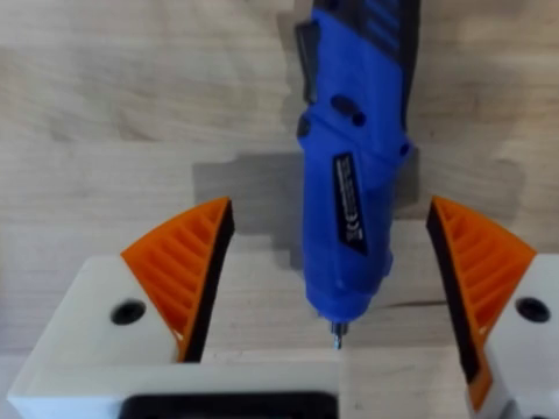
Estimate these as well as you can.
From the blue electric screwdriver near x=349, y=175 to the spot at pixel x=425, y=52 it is 7.8 centimeters.
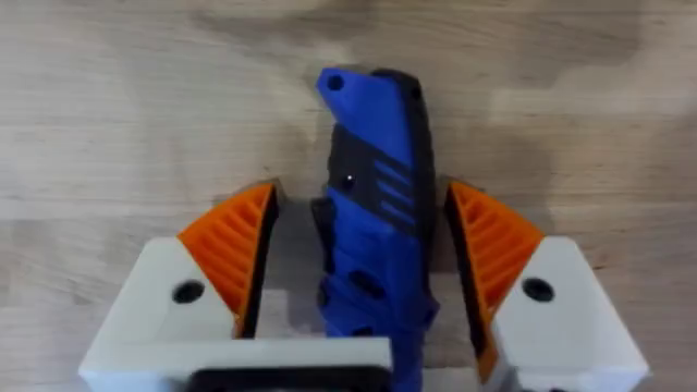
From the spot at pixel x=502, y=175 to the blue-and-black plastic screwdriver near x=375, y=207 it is 7.9 centimeters.
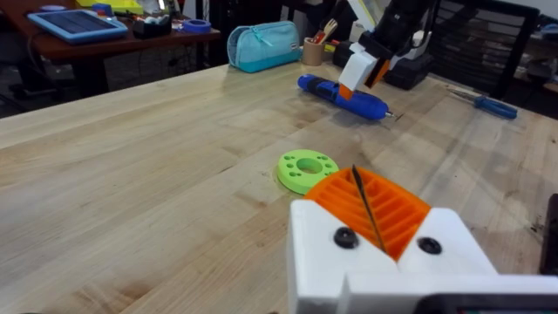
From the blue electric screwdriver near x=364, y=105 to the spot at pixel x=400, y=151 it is 12.0 centimeters.
